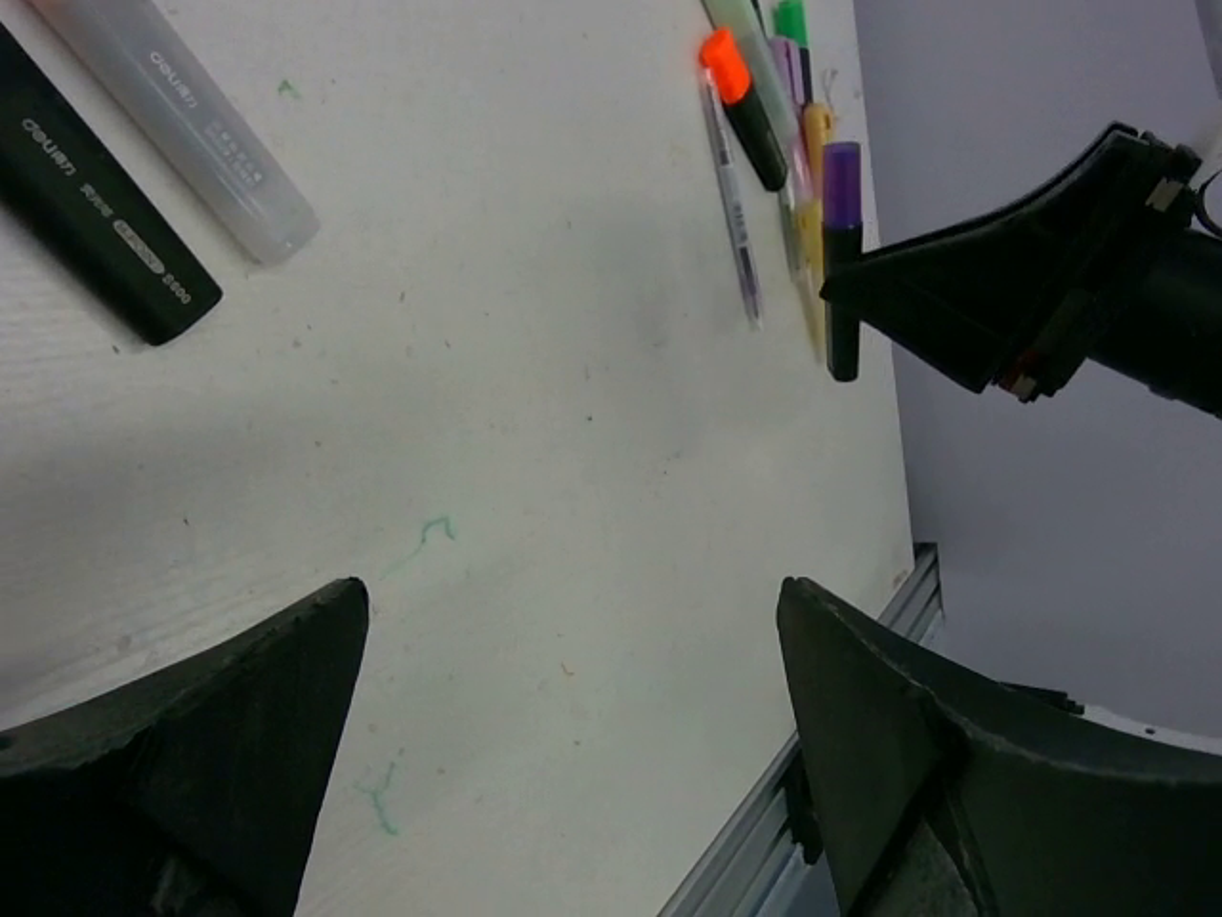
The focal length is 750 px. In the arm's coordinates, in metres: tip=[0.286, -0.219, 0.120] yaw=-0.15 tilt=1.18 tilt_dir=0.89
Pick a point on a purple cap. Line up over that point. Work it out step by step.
Purple cap: at (842, 157)
Where the gripper would land: (286, 566)
Offset right in the picture ~ 0.172 m
Offset up in the picture ~ 0.162 m
Picture right, in the arm's axes = (cos(yaw), sin(yaw)) = (cos(-0.15), sin(-0.15)) = (0.989, -0.149)
Picture up, in the arm's axes = (-sin(yaw), cos(yaw)) = (0.149, 0.989)
Move = offset right * picture right + offset up * picture up = 0.172 * (0.989, -0.149) + 0.162 * (0.149, 0.989) = (0.194, 0.135) m
Target = tip + move = (0.286, -0.219) + (0.194, 0.135) = (0.480, -0.084) m
Length of the move = sqrt(0.194**2 + 0.135**2) = 0.236 m
Lined up already (within 0.02 m)? 0.236 >= 0.02, so no
